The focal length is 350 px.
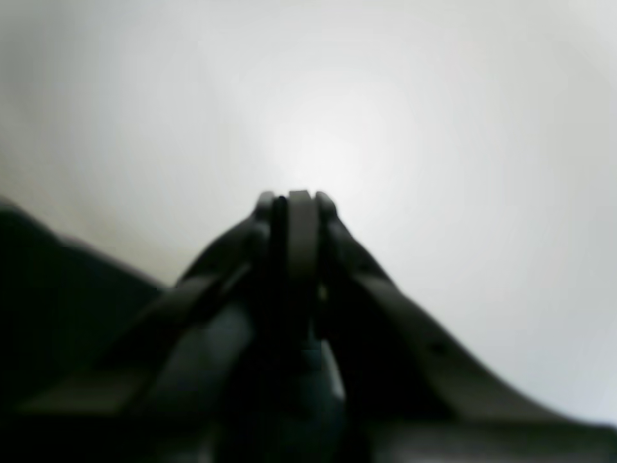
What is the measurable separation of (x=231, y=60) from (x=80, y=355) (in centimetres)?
16.5

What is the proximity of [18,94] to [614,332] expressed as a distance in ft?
1.121

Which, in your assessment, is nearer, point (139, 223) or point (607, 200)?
point (139, 223)

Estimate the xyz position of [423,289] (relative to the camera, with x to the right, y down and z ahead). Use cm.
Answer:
(6.0, 3.0, 18.5)

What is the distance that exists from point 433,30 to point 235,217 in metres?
0.169

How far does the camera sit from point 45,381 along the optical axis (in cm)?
14.2

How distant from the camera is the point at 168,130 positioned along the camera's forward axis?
0.574ft

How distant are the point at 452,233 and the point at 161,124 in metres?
0.164

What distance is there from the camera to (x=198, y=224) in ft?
0.553

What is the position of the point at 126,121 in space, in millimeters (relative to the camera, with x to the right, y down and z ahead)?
(-92, -56, 171)

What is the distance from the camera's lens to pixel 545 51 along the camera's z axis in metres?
0.235

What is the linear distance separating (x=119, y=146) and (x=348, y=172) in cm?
11.8

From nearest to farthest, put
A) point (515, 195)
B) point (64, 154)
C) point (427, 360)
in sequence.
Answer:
1. point (427, 360)
2. point (64, 154)
3. point (515, 195)

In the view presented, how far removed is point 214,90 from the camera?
184mm

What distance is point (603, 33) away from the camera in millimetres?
250

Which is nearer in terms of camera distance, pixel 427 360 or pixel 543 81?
pixel 427 360

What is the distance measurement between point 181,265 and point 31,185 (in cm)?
8.0

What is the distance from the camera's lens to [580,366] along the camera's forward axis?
7.69 inches

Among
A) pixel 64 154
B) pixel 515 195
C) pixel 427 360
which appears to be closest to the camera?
pixel 427 360

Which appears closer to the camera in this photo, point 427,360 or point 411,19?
point 427,360

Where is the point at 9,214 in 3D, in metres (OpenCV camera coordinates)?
(-0.137, -0.008, 0.151)

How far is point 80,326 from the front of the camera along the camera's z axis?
5.83 inches

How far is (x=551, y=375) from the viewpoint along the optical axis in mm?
191
